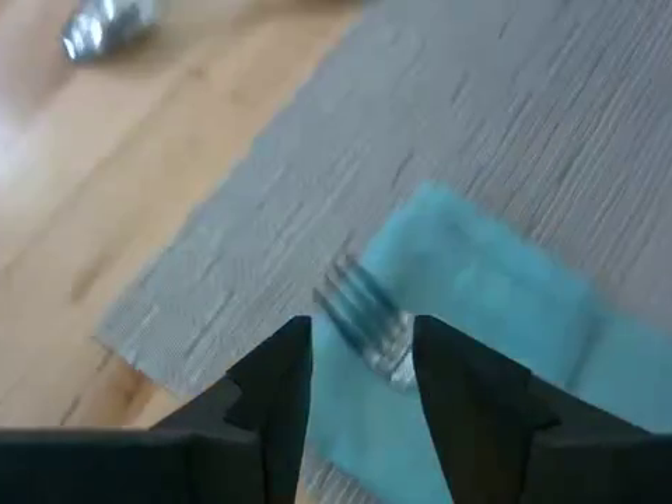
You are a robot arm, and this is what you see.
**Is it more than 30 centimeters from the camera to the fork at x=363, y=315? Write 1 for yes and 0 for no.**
0

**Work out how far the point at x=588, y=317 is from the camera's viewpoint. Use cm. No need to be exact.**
20 centimeters.

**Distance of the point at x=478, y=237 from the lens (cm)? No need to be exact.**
21 centimeters.

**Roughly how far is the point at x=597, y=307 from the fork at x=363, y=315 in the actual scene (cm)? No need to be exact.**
10 centimeters.

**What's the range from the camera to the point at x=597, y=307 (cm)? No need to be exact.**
20 centimeters.

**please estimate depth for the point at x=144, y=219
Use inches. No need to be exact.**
8 inches.

